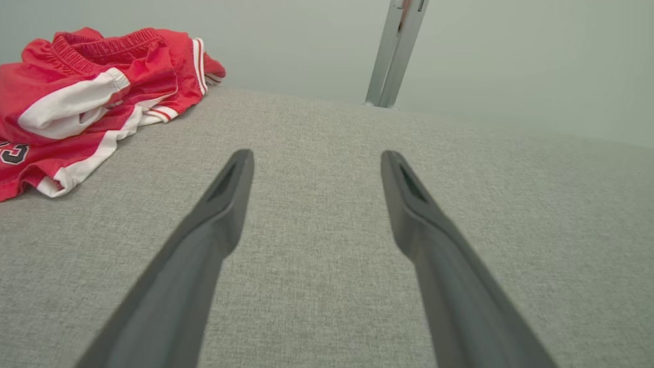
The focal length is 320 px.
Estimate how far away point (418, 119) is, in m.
0.455
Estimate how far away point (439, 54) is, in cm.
71.9
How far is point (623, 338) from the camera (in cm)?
20.7
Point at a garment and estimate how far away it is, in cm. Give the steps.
Position in the image: (92, 86)
Endpoints: (6, 64), (85, 178)
Size in the image = √((85 - 6)² + (178 - 64)²) = 139 px
True size ≈ 11.8 cm
Depth = focal length · true size / size in the image = 320 · 11.8 / 139 = 27.2 cm
